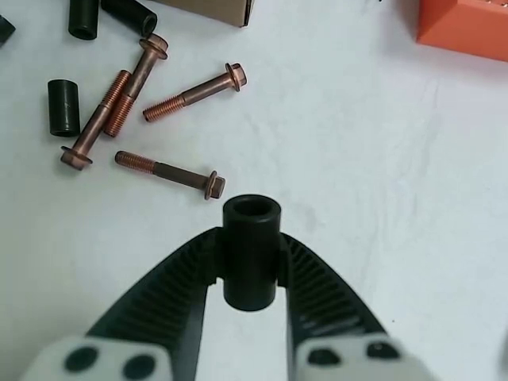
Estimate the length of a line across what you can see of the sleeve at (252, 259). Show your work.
True span ~ 4.6 cm
Opposite edges: (250, 194), (254, 311)
Span in pixels = sqrt((254 - 250)**2 + (311 - 194)**2) = 117 px
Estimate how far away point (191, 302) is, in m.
0.098
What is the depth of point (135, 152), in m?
0.246
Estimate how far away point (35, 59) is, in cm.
24.5
